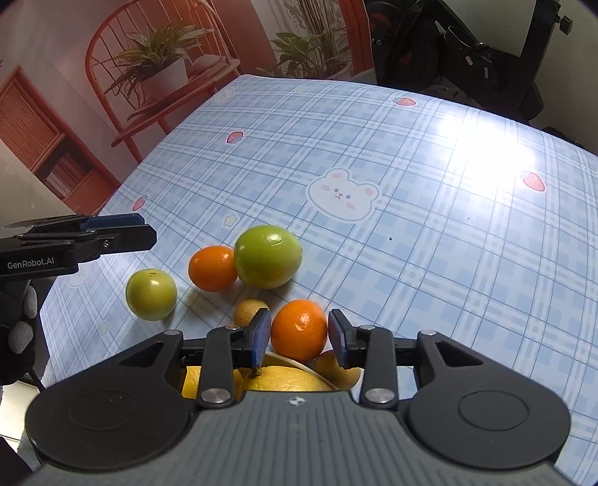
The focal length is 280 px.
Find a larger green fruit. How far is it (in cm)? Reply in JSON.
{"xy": [268, 256], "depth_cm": 18.6}
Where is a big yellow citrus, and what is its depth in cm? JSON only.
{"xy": [287, 379], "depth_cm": 12.0}
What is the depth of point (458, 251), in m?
0.184
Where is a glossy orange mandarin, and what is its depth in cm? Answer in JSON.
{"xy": [212, 267], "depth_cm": 20.7}
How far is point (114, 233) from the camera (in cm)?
15.9
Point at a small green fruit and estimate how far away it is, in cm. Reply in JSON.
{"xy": [151, 294], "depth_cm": 20.3}
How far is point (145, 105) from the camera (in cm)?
67.9
